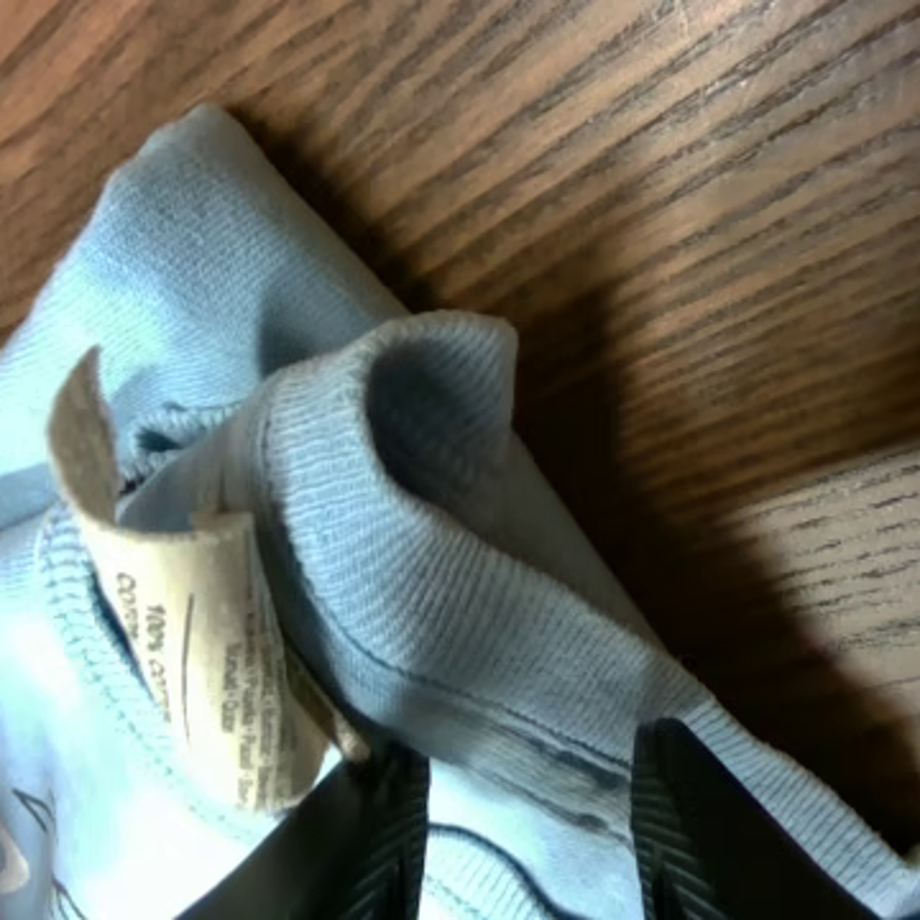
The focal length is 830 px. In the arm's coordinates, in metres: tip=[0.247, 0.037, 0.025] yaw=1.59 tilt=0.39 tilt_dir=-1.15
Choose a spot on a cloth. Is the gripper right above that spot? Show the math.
Cloth: pixel (310, 407)
Going straight down, the gripper lands at: (545, 714)
Gap right in the image: about -0.023 m
Gap up in the image: about 0.040 m
Image right, in the arm's axes = (cos(yaw), sin(yaw)) = (cos(1.59), sin(1.59)) = (-0.019, 1.000)
Image up, in the arm's axes = (-sin(yaw), cos(yaw)) = (-1.000, -0.019)
Move = gap right * image right + gap up * image up = -0.023 * (-0.019, 1.000) + 0.040 * (-1.000, -0.019) = (-0.040, -0.024) m
Target = tip + move = (0.247, 0.037) + (-0.040, -0.024) = (0.207, 0.013) m
Length of the move = sqrt((-0.040)^2 + (-0.024)^2) = 0.047 m
Lined up (within 0.02 m)? 0.047 >= 0.02, so no
